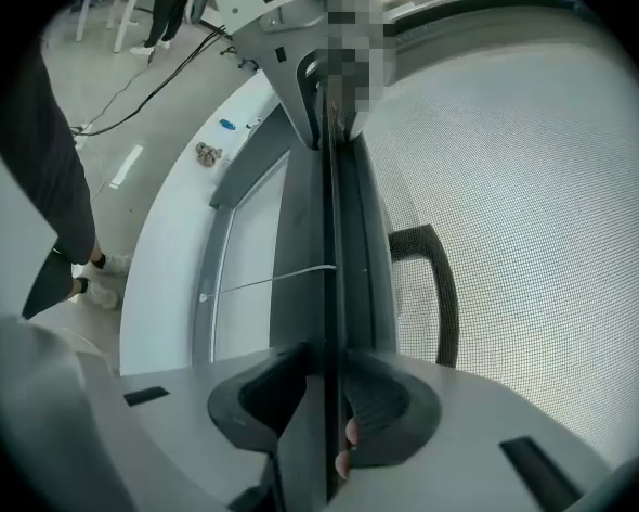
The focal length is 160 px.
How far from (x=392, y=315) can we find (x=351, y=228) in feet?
0.23

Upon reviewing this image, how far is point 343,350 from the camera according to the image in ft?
0.32

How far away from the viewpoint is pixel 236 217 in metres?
0.68

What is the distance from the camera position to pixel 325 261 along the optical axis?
0.391ft

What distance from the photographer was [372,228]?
11.5cm

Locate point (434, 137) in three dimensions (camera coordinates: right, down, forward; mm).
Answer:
(145, -154, 156)

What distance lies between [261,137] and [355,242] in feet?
1.64

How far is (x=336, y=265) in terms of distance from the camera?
116 mm

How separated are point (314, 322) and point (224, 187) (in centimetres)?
68.2

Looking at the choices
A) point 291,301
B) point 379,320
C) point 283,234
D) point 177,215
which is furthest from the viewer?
point 177,215

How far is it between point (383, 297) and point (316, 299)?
0.05 metres

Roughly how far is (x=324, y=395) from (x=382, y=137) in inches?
12.67

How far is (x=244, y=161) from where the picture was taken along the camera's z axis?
0.49 metres

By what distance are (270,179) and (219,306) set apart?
0.53 m

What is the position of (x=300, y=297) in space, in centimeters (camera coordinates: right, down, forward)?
(-1.5, 3.3, 12.8)

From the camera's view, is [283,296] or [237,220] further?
[237,220]

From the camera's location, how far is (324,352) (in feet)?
0.33

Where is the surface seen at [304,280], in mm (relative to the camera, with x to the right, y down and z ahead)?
(-12, 19, 129)

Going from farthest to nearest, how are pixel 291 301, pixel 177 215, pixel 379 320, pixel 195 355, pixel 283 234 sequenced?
pixel 177 215 → pixel 195 355 → pixel 283 234 → pixel 291 301 → pixel 379 320

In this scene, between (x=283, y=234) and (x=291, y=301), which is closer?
(x=291, y=301)

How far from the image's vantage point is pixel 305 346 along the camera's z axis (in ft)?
0.37

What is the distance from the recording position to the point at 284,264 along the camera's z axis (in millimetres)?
154

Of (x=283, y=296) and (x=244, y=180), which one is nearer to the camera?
(x=283, y=296)
